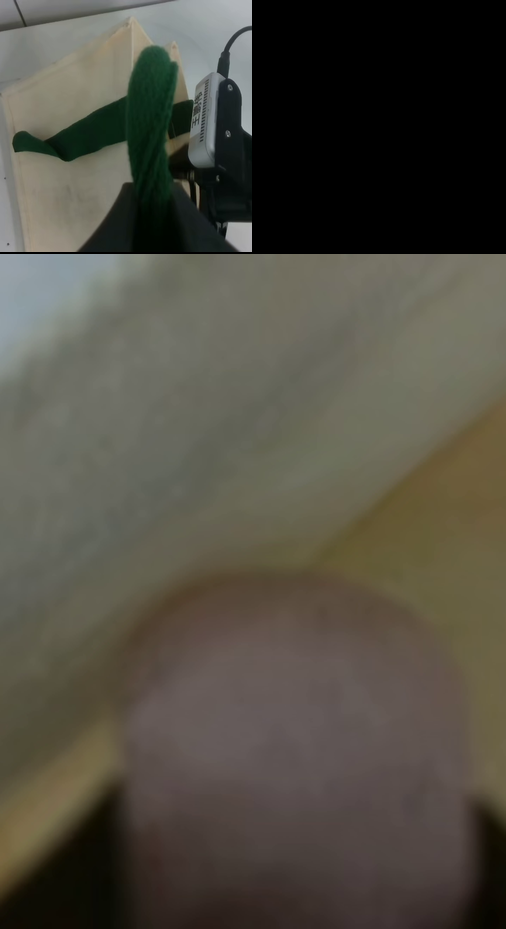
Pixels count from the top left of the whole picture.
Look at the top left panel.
Prompt: Find the distance between the cream cloth at pixel (66, 173) and the camera. Use a full sentence.
Response: The depth at the cream cloth at pixel (66, 173) is 38 cm.

Prompt: Range to the point at (17, 104)? Use a full sentence.
Response: Along the camera's viewing axis, the point at (17, 104) is 45 cm out.

Prompt: Tell me the distance from the viewpoint to the point at (202, 56). Use a full sentence.
Response: Looking through the camera, the point at (202, 56) is about 49 cm away.

Prompt: How distant is the point at (17, 104) from the cream cloth at pixel (66, 173)? Use a full sentence.
Response: The cream cloth at pixel (66, 173) and the point at (17, 104) are 14 cm apart.

